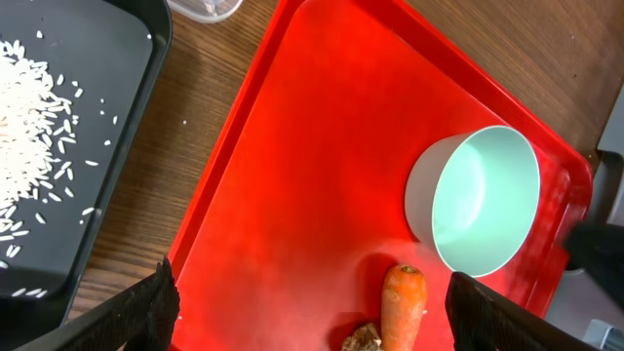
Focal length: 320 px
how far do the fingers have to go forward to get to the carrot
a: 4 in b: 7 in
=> a
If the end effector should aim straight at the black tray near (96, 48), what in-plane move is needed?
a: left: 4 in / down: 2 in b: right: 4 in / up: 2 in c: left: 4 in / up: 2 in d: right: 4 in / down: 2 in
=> c
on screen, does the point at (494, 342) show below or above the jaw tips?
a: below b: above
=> a
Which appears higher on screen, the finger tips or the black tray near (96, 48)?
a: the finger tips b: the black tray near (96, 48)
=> b
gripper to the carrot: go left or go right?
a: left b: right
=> b
